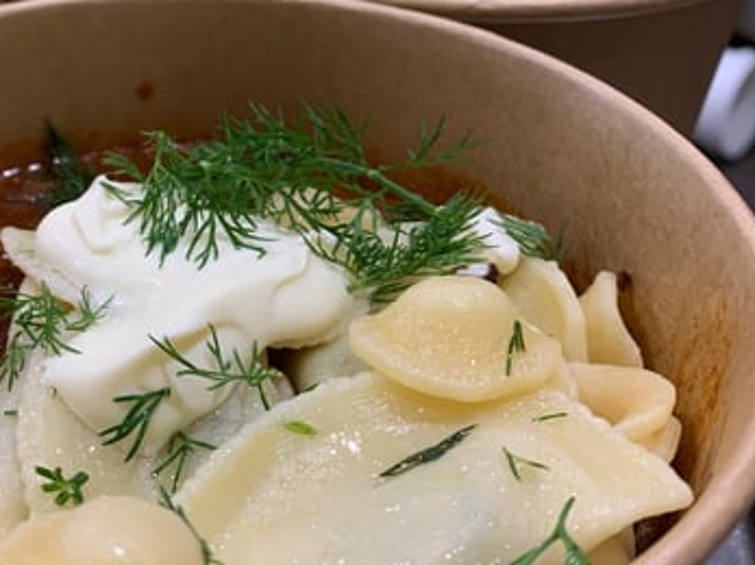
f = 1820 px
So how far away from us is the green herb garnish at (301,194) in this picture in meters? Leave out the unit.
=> 0.258
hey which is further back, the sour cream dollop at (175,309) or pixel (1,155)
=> pixel (1,155)
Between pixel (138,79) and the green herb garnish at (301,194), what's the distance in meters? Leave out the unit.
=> 0.051
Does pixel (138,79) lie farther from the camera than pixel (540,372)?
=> yes
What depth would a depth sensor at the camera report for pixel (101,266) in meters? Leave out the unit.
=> 0.243
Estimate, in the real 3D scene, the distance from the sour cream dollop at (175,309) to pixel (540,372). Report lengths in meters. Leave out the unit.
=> 0.047
